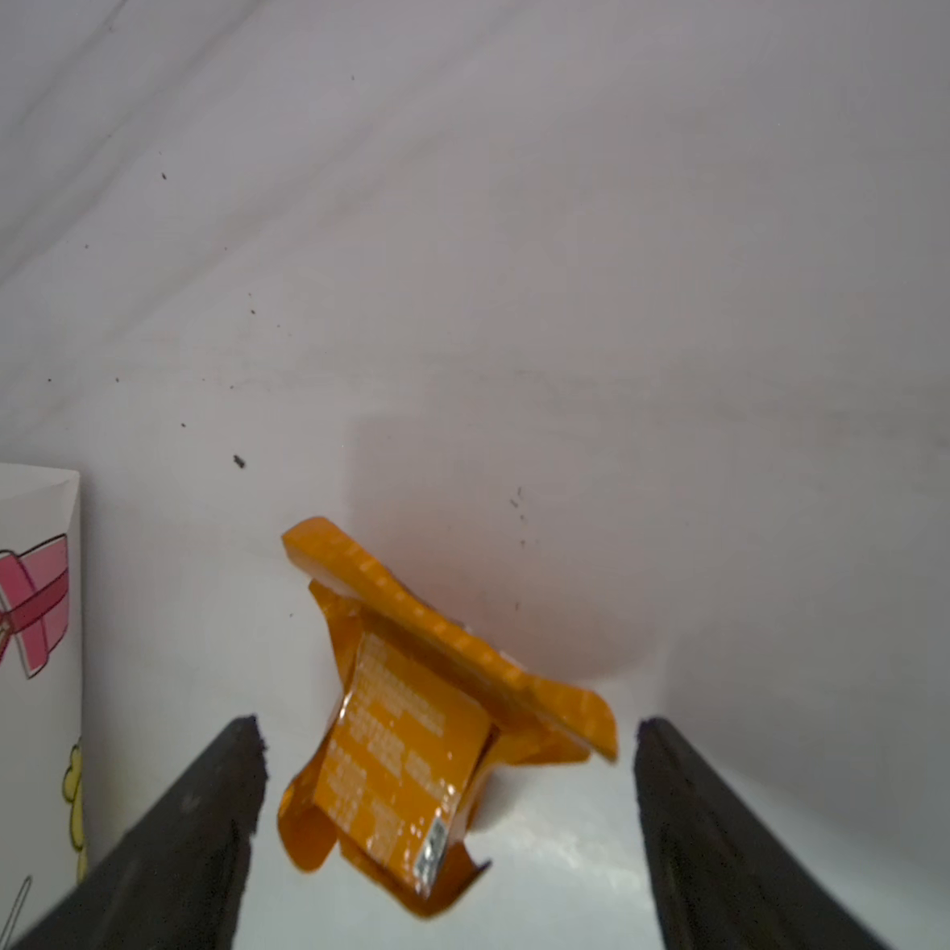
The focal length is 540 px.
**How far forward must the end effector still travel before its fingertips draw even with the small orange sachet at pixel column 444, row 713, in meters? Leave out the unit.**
0.008

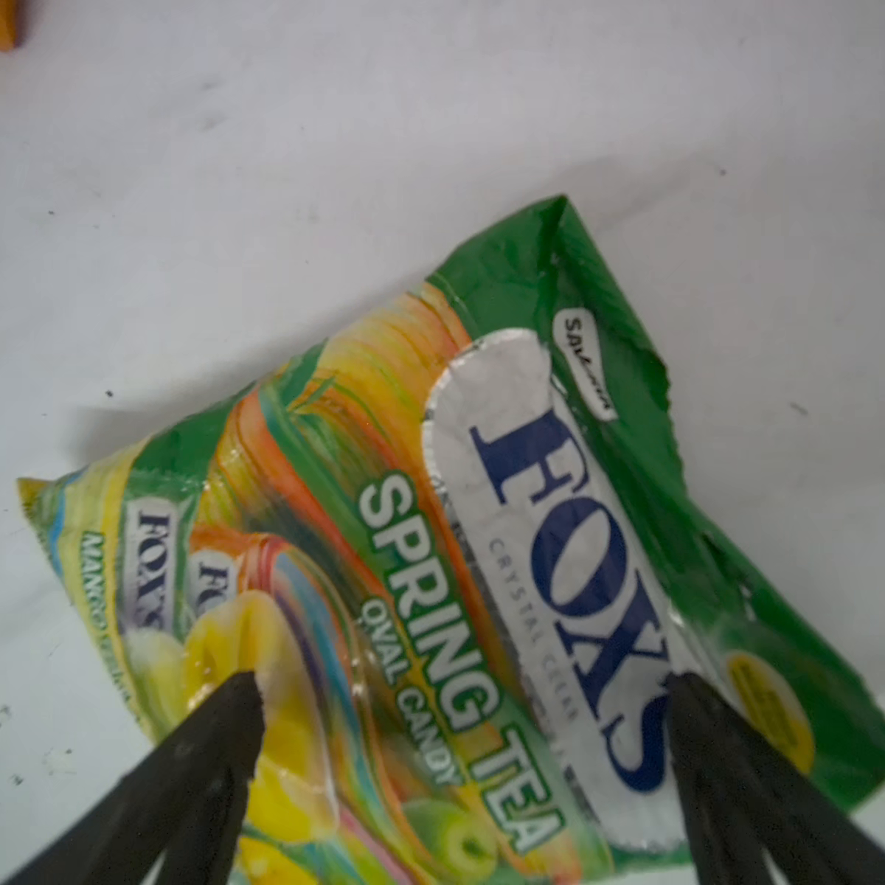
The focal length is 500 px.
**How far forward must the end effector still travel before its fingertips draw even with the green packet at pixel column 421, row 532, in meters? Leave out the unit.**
0.009

